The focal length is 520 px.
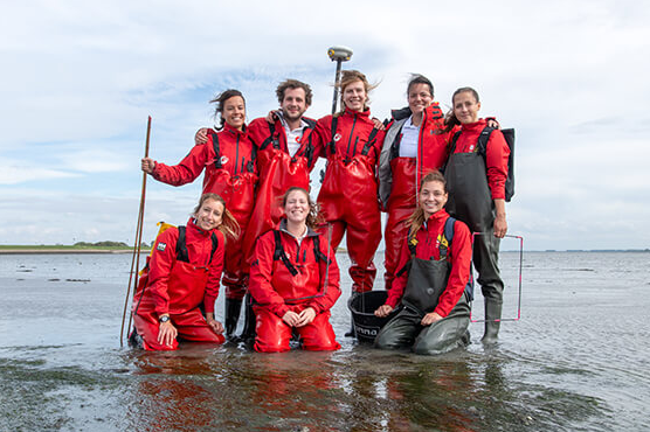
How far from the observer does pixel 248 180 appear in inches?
220

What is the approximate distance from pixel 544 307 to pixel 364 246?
203 inches

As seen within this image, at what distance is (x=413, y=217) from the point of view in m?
5.13

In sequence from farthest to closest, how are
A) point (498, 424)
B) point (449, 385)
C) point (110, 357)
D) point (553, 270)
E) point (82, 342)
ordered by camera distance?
point (553, 270)
point (82, 342)
point (110, 357)
point (449, 385)
point (498, 424)

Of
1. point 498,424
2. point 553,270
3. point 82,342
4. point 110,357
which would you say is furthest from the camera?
point 553,270

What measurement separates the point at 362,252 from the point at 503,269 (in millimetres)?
33247

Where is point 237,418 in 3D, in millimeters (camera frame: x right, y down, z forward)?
(-473, 1102, 2784)

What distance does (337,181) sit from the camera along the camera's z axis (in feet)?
18.3

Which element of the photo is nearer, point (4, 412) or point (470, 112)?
point (4, 412)

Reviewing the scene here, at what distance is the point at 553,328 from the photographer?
6.66 meters

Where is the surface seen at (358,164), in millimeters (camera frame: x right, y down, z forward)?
(362, -566, 5612)

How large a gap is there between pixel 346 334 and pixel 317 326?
1154 millimetres

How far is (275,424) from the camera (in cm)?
268

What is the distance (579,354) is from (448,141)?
246 cm

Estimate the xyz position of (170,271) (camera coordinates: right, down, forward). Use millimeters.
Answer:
(-1559, 559, 5168)

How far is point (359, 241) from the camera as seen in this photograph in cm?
570

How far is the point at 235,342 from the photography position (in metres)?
5.34

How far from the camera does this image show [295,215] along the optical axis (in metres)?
5.06

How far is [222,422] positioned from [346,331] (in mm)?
3783

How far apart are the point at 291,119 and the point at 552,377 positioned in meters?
3.58

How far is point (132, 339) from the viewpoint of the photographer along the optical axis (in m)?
5.20

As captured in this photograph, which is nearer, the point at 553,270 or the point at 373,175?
the point at 373,175
